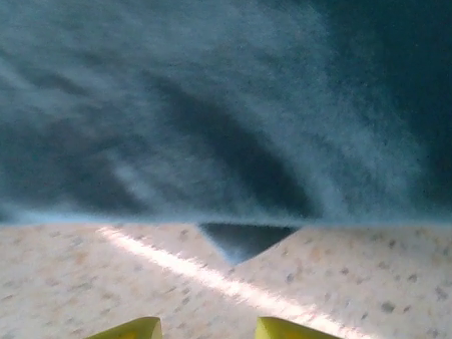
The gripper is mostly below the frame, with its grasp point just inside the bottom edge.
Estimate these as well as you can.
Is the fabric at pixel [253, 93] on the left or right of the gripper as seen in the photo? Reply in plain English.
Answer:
To grasp the fabric at pixel [253, 93], the jaws have to slide right.
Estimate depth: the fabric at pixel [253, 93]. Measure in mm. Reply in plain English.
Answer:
The fabric at pixel [253, 93] has a depth from the camera of 113 mm.
